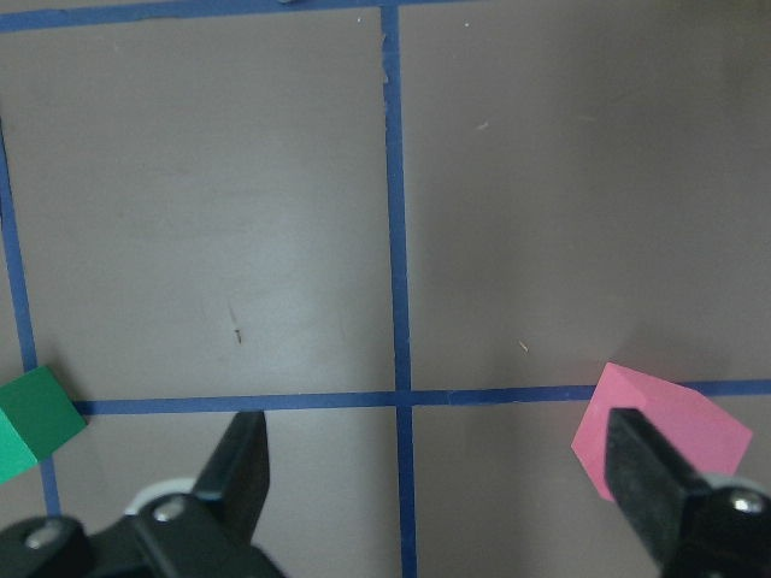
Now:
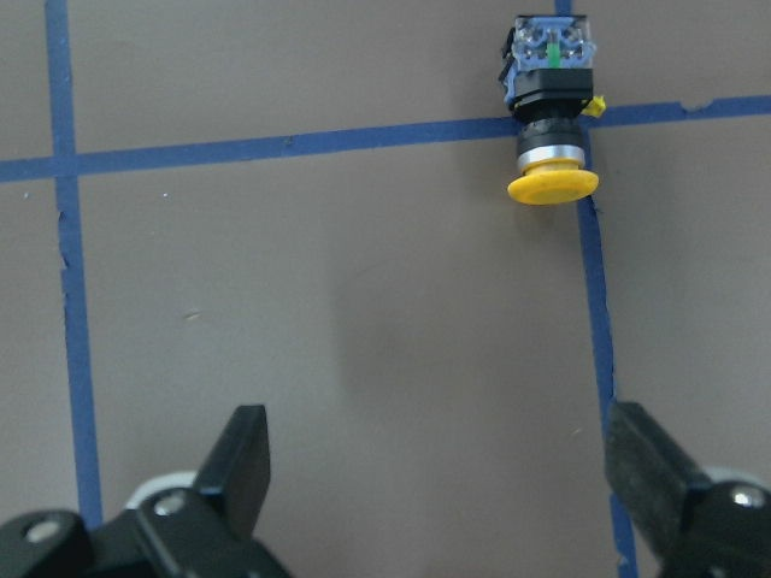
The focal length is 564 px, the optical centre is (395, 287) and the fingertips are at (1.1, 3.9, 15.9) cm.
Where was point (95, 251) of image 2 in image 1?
[410, 69]
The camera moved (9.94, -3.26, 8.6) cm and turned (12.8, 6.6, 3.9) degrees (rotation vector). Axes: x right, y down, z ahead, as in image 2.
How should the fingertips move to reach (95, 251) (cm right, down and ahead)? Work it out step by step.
In image 1: (410, 69)
Lens distortion: small
Corrected for the turn = (410, 69) rotated by (-12.8, -6.6, -3.9) degrees = (336, 205)
Shift in x = 336 − 95 = 241 px
Pixels from centre = 336 − 395 = -59 px
Depth = (focal length × move right − pixels from centre × move ahead) ÷ shift = (564 × 9.94 − (-59) × 8.6) ÷ 241 = (5606.16 − (-507.4)) ÷ 241 = 6113.56 ÷ 241 = 25.4 cm
Right of the camera = (x − centre x) × depth ÷ focal length = (95 − 395) × 25.4 ÷ 564 = -13.5 cm
Down from the camera = (y − centre y) × depth ÷ focal length = (251 − 287) × 25.4 ÷ 564 = -1.6 cm
Offset = (right, down, depth) − fingertips = (-13.5, -1.6, 25.4) − (1.1, 3.9, 15.9) = (-14.6, -5.5, 9.5) cm
If I closed now, would that point be between the fingertips? no
